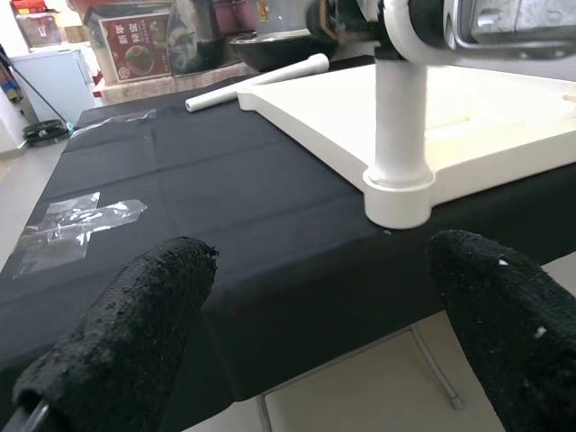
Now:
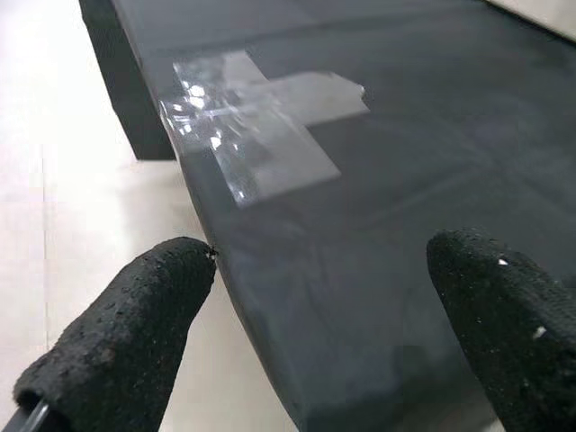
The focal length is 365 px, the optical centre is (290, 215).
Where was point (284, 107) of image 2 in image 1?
[90, 222]
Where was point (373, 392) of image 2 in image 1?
out of view
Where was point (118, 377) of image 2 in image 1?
on the gripper
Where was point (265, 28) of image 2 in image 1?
[123, 178]
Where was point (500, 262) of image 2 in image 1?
on the gripper
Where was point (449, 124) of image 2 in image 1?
[175, 225]
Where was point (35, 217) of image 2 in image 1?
hidden
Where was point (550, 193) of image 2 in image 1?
hidden
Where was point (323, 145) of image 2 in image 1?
[90, 241]
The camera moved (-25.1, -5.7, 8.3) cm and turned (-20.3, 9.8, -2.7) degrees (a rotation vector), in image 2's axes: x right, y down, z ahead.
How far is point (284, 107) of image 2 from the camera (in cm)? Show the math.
Match in image 1: (90, 222)
Lens distortion: small
Without the rotation = (90, 222) rotated by (20.3, -9.8, 2.7) degrees = (-16, 66)
Disparity in x = -16 − 284 = -300 px
Pixels from centre = -16 − 290 = -306 px
Depth = (focal length × move right − pixels from centre × move ahead) / disparity = (365 × (-25.1) − (-306) × 8.3) / (-300) = (-9161.5 − (-2539.8)) / (-300) = -6621.7 / (-300) = 22.1 cm
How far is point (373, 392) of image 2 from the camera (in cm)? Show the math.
Match in image 1: out of view, so can't triangulate
Estimated depth ≈ 12.1 cm
